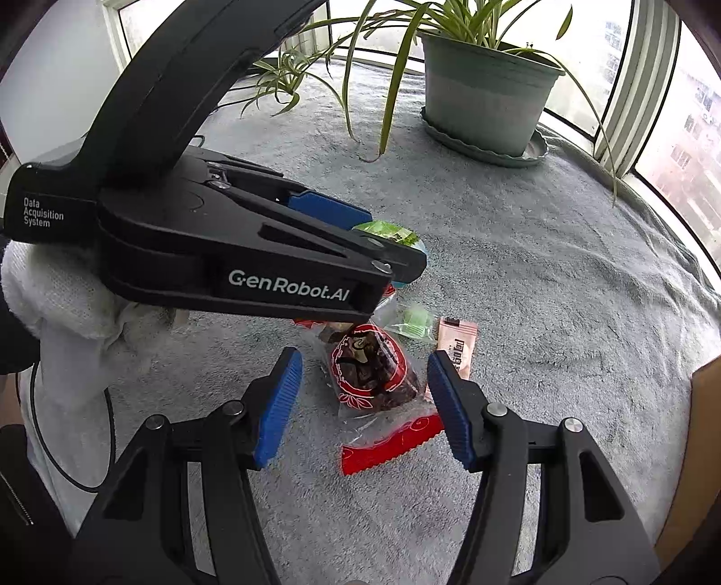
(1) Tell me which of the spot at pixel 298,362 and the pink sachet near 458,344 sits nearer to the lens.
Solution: spot at pixel 298,362
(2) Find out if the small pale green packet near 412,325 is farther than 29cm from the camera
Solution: no
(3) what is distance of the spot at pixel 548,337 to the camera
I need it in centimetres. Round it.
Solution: 14
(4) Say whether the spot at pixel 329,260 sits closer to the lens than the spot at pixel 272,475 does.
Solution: yes
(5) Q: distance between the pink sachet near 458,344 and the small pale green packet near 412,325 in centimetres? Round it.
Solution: 3
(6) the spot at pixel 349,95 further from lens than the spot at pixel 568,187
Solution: yes
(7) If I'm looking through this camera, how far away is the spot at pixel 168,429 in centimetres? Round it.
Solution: 6
